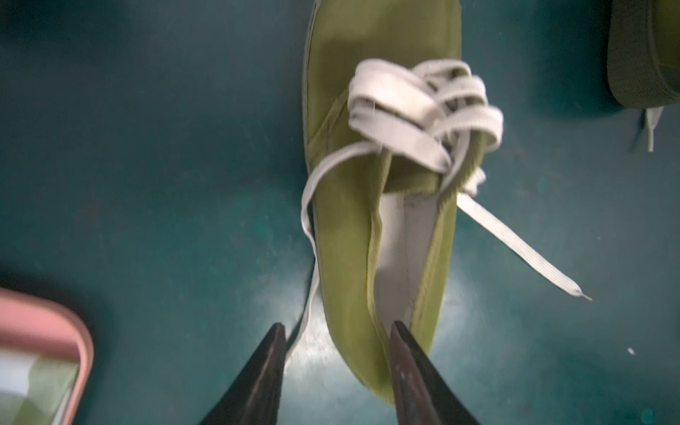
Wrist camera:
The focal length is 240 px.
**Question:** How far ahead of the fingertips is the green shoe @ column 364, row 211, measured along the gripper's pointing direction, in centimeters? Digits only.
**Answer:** 4.6

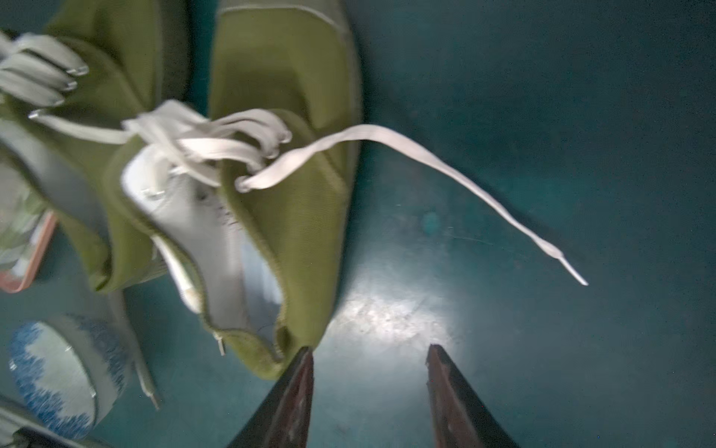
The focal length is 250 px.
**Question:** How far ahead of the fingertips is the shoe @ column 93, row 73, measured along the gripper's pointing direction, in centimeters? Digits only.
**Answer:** 12.6

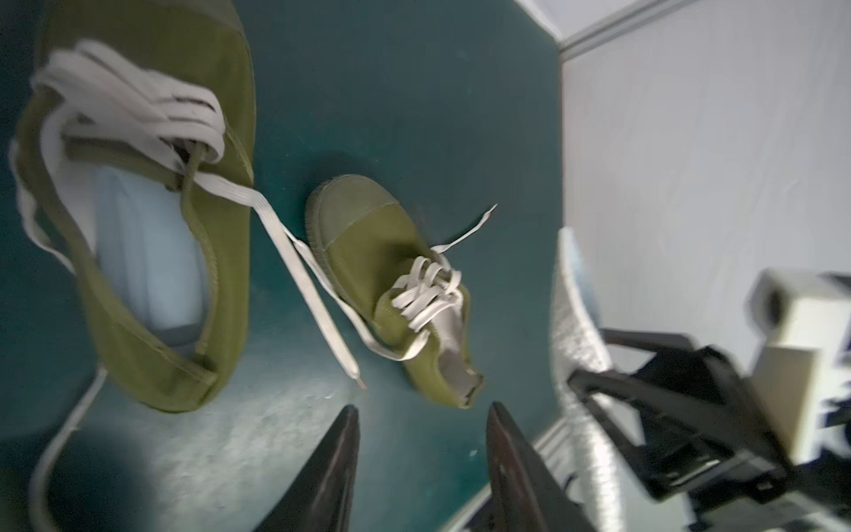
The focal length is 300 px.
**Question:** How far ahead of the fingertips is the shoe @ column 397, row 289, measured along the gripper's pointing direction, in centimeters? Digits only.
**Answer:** 15.9

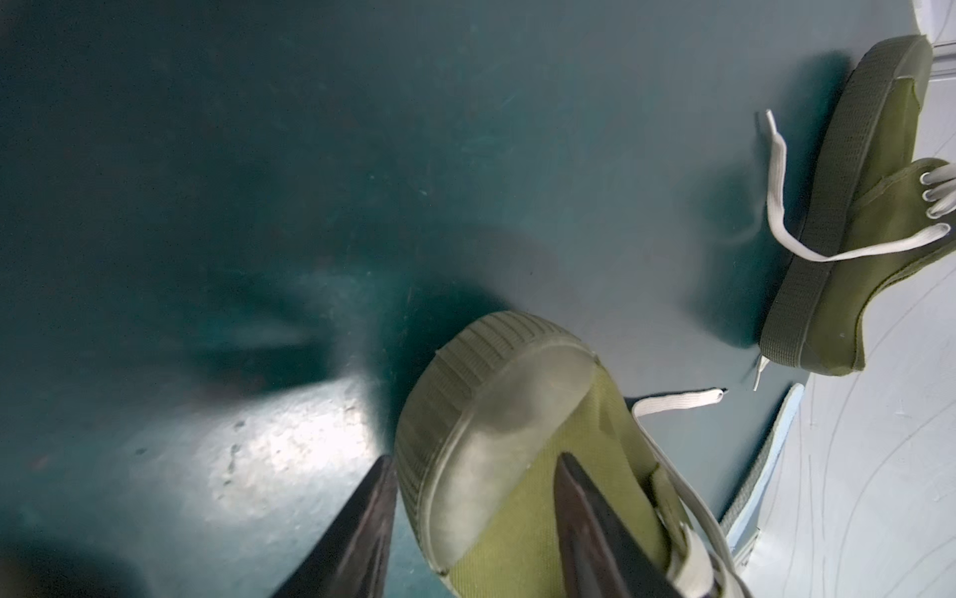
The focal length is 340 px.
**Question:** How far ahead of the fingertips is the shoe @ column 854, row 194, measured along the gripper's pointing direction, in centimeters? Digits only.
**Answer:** 19.5

